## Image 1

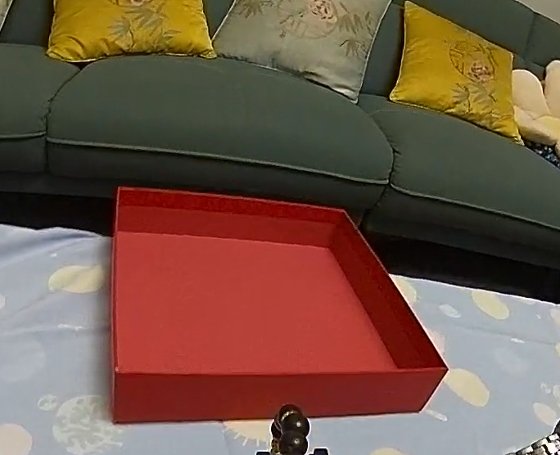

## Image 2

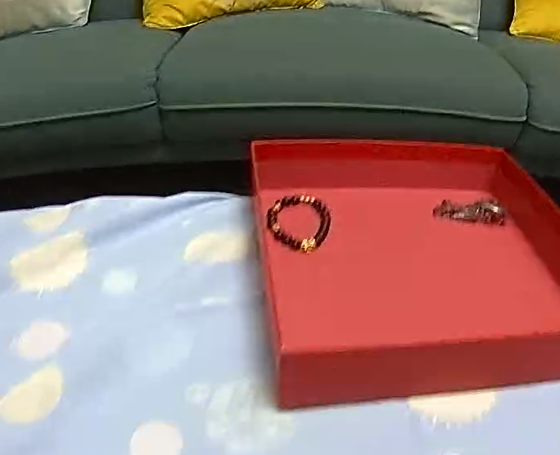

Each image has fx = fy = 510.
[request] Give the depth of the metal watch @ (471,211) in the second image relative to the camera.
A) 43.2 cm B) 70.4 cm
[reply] A)
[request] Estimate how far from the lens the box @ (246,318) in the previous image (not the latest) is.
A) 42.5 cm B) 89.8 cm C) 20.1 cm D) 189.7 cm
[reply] A)
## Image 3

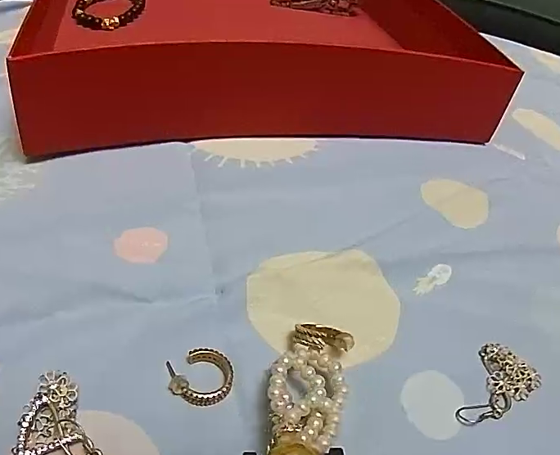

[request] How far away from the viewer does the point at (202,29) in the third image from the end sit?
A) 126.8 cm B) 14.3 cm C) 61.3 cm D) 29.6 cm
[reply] A)
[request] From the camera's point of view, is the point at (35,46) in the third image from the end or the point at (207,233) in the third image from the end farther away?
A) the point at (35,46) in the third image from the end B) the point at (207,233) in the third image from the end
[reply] A)
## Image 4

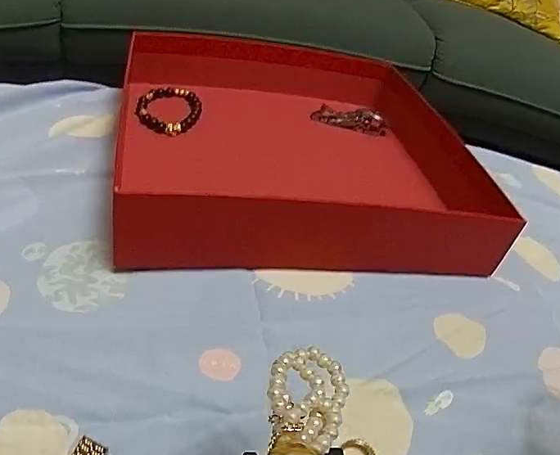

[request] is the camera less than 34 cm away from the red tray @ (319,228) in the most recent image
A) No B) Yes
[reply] B)
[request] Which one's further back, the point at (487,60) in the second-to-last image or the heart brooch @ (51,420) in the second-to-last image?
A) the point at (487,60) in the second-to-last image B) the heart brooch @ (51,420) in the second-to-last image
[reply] A)
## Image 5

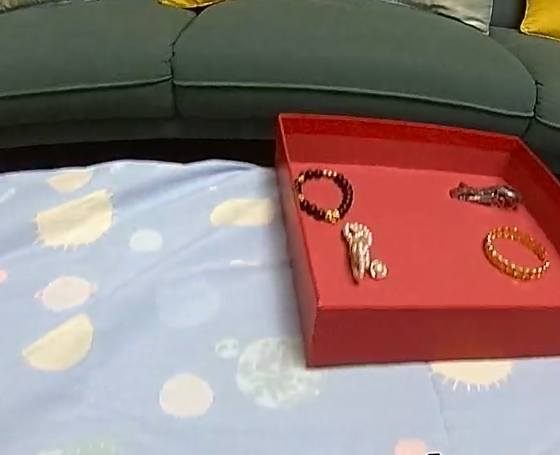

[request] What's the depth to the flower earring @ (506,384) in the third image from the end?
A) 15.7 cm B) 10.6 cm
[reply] A)
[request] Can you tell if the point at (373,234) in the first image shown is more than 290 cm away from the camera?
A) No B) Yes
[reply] A)
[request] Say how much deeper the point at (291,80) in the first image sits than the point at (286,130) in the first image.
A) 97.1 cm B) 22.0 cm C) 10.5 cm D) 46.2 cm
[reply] B)
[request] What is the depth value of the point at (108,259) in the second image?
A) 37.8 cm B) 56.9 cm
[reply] A)
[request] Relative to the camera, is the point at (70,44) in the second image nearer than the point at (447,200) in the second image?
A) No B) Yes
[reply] A)
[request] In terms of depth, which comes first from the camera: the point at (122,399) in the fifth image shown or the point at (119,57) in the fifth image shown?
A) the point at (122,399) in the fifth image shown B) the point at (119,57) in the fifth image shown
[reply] A)
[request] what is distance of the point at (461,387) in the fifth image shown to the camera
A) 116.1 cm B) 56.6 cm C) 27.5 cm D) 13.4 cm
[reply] C)
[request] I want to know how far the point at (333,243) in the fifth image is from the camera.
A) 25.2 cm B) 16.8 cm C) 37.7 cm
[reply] C)
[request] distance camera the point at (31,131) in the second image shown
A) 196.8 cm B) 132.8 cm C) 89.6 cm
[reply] C)
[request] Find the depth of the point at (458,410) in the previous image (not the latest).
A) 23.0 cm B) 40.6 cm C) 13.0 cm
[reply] A)
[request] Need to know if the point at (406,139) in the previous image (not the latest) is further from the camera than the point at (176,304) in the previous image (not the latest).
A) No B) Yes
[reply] B)
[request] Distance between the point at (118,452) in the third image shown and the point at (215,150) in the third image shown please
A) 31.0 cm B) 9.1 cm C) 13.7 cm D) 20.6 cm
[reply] C)
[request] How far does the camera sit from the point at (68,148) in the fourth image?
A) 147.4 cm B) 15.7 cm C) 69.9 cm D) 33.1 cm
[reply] D)
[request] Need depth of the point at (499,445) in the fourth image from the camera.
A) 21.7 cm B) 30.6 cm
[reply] A)
